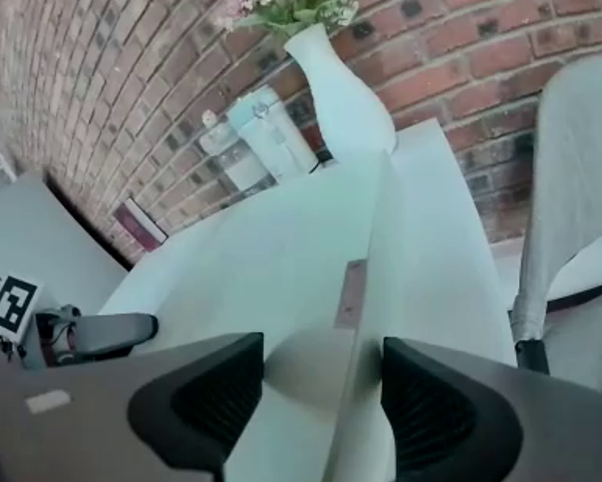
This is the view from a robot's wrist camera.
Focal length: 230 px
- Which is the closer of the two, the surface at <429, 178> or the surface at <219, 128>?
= surface at <429, 178>
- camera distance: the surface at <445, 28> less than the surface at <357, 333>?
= no
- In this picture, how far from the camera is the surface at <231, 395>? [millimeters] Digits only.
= 74
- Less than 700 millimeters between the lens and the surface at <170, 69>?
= yes
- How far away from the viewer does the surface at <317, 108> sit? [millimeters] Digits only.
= 288
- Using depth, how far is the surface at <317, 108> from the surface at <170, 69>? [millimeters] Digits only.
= 382
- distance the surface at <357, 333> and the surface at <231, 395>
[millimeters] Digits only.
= 53
